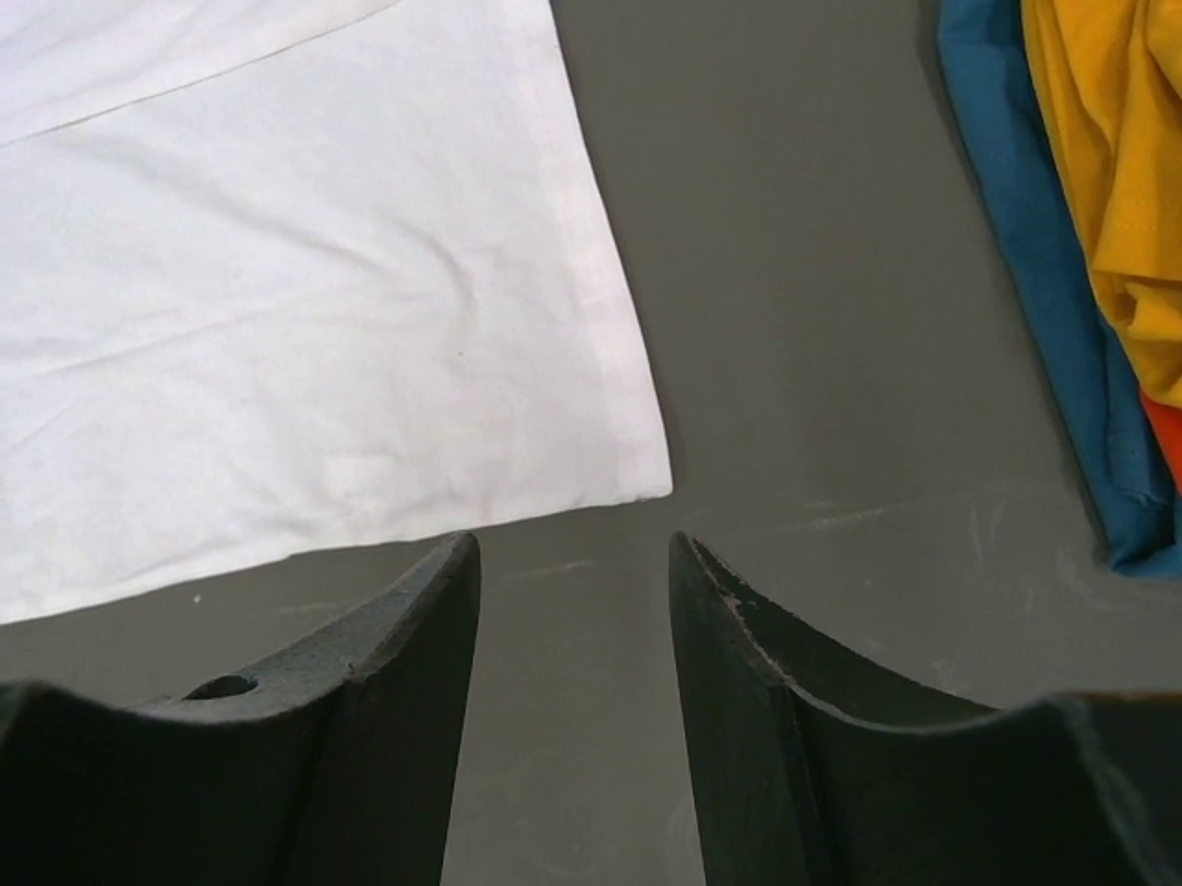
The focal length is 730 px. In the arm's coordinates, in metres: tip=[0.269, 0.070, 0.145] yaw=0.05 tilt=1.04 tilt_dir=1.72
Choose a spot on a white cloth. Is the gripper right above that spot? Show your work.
White cloth: at (318, 303)
Where the gripper would land: (635, 557)
Error right in the image: about -0.135 m
Error up in the image: about 0.107 m
Image right, in the arm's axes = (cos(yaw), sin(yaw)) = (cos(0.05), sin(0.05)) = (0.999, 0.050)
Image up, in the arm's axes = (-sin(yaw), cos(yaw)) = (-0.050, 0.999)
Move = error right * image right + error up * image up = -0.135 * (0.999, 0.050) + 0.107 * (-0.050, 0.999) = (-0.140, 0.100) m
New position = tip + move = (0.269, 0.070) + (-0.140, 0.100) = (0.129, 0.170) m
Distance to move = sqrt((-0.140)^2 + 0.100^2) = 0.172 m
Lined up (within 0.02 m)? 0.172 >= 0.02, so no
